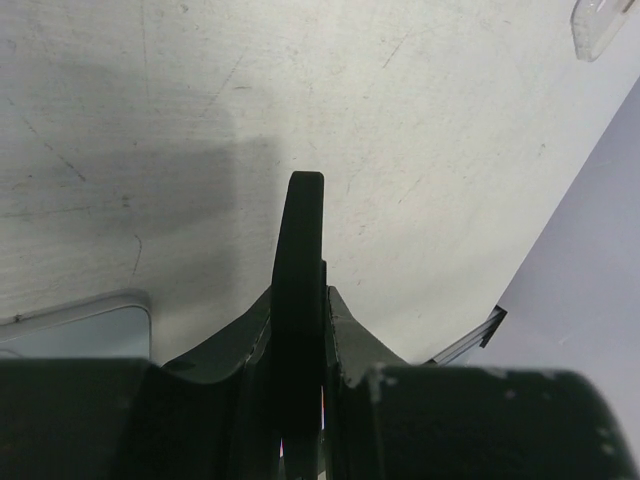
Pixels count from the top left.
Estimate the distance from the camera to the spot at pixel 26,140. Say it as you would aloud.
Four inches
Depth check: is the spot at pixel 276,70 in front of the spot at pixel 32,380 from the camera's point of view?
No
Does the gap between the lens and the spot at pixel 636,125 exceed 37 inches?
No
